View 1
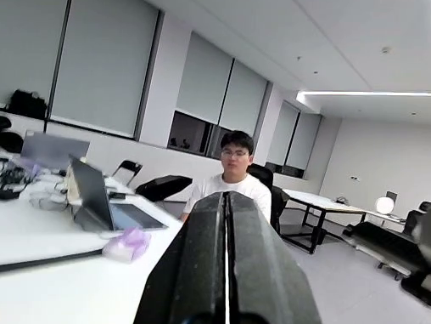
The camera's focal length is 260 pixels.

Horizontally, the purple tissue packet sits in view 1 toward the left.
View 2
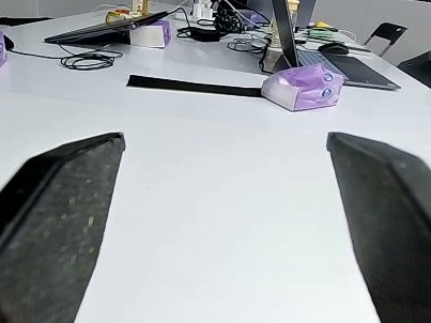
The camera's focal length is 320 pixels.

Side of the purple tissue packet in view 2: right.
